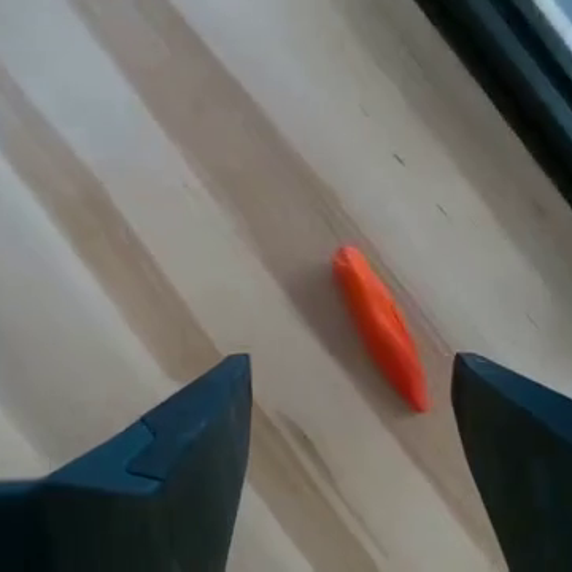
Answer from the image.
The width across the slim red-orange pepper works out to 1.4 cm.
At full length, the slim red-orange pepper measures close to 5.7 cm.
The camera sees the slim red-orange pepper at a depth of 15.8 cm.
